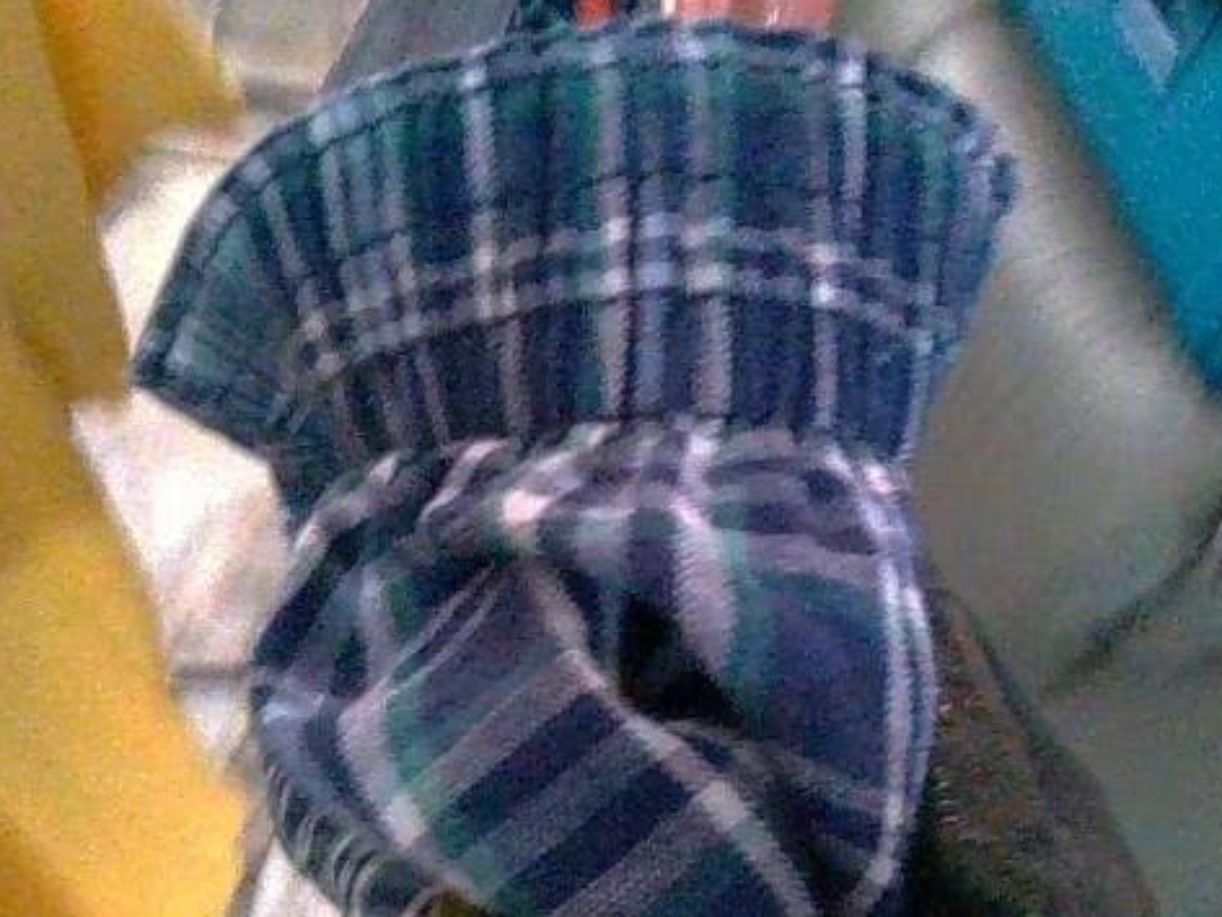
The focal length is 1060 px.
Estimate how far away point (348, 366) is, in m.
0.075
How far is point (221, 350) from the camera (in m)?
0.081
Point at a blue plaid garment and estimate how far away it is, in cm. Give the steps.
Position in the image: (573, 322)
Endpoints: (480, 905), (610, 26)
Size in the image = √((610 - 480)² + (905 - 26)²) = 889 px
True size ≈ 5.4 cm
Depth = focal length · true size / size in the image = 1060 · 5.4 / 889 = 6.4 cm
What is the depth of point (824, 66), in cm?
6.7
